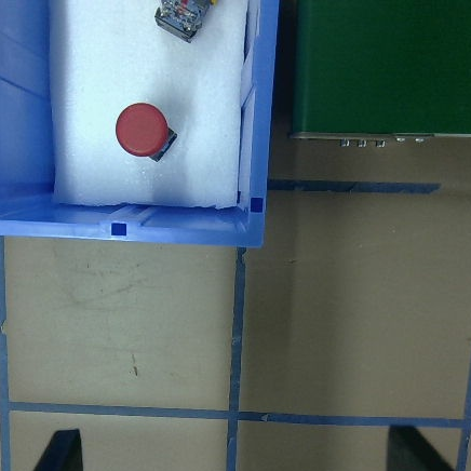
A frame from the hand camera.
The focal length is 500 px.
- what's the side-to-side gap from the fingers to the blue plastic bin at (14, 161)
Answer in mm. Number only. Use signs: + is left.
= +148
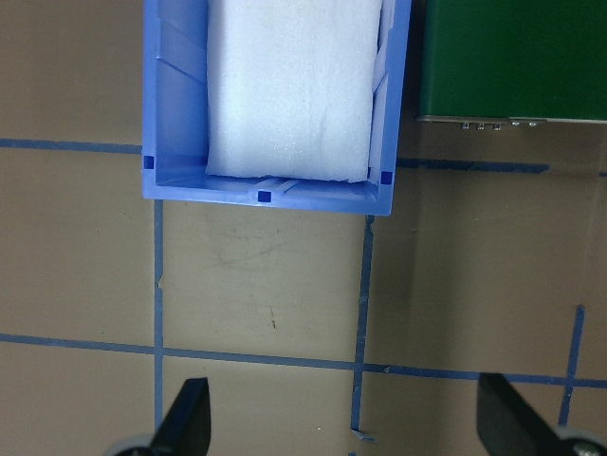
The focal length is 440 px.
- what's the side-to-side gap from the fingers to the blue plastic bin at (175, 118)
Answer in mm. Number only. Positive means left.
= +127
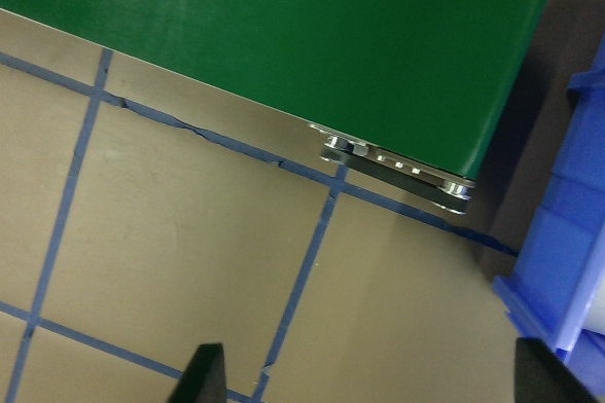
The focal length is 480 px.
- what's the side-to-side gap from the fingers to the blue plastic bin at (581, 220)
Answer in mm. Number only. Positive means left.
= -165
